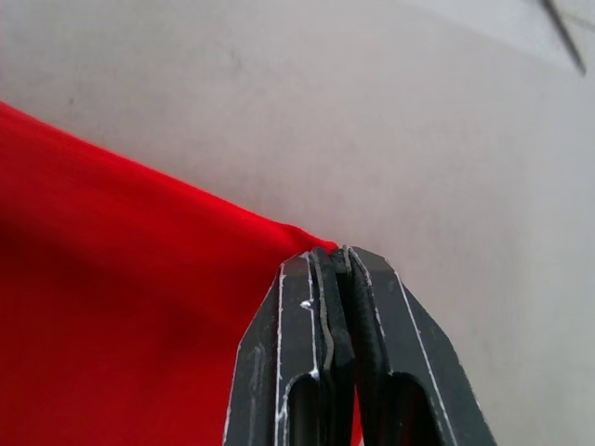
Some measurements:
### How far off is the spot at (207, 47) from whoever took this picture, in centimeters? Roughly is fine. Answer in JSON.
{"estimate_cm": 14}

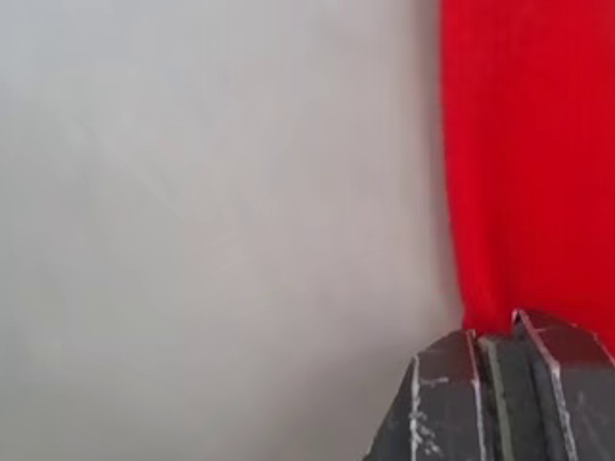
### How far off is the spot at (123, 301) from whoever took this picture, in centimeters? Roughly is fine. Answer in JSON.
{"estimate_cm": 9}

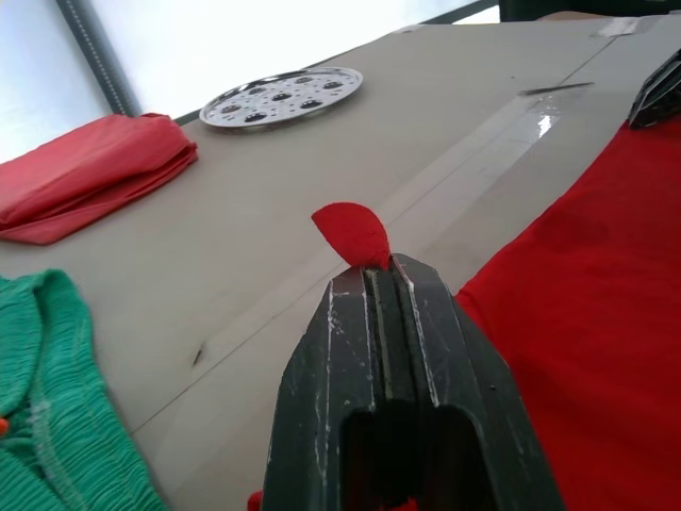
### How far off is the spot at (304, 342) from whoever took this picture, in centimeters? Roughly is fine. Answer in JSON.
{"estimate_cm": 7}

